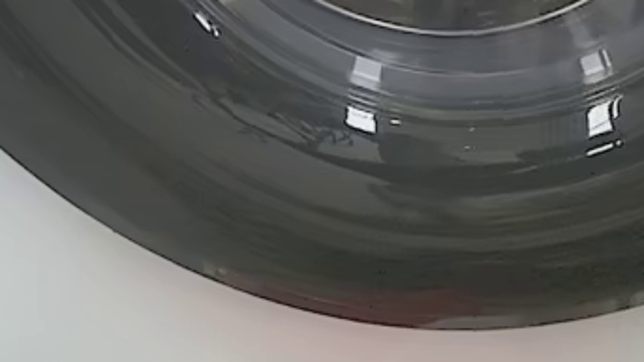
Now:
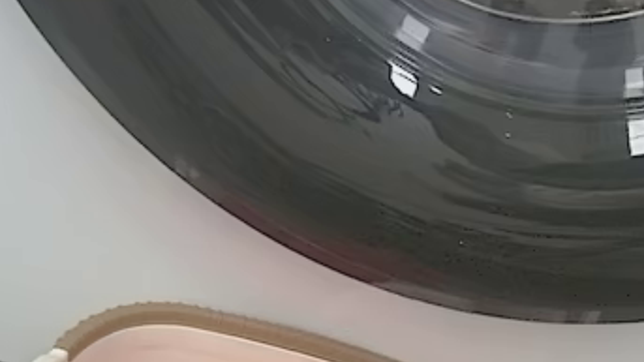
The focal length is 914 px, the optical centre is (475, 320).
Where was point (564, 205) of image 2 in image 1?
[579, 198]
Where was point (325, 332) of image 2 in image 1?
out of view
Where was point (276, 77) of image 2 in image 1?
[269, 155]
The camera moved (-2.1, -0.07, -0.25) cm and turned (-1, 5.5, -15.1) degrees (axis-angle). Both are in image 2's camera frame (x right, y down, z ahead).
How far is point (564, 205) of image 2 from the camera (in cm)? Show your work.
Same point in image 1: (579, 198)
Lens distortion: small
Without the rotation = (579, 198) rotated by (1, -5.5, 15.1) degrees = (522, 203)
Disparity in x = 522 − 564 = -42 px
Pixels from centre = 522 − 475 = 47 px
Depth = (focal length × move right − pixels from centre × move ahead) / disparity = (914 × (-2.1) − 47 × (-0.25)) / (-42) = (-1919.4 − (-11.75)) / (-42) = -1907.65 / (-42) = 45.4 cm
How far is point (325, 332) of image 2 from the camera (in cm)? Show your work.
Same point in image 1: out of view, so can't triangulate
Depth ≈ 52.6 cm
